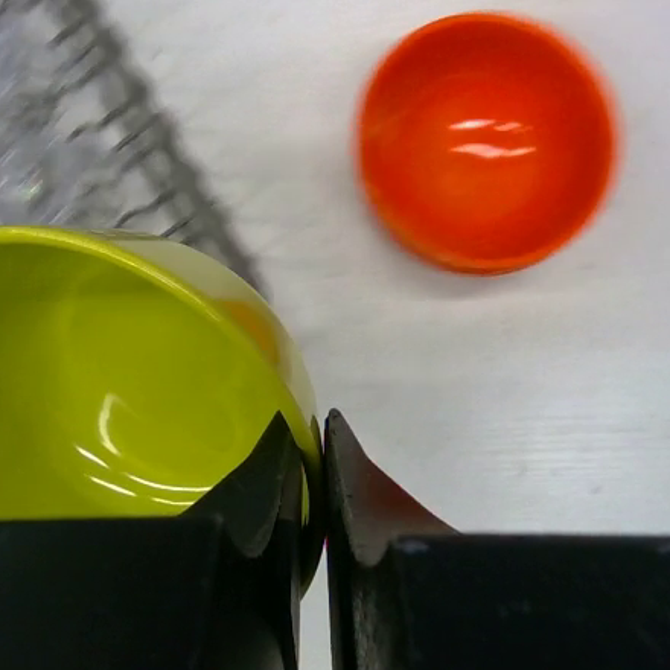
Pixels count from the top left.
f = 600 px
Would tapping the orange bowl seen at (489, 128) from the left move it closer to the middle of the image? -> no
In the picture, is moving to the orange bowl seen at (489, 128) from the centre a move away from or towards the right edge? -> towards
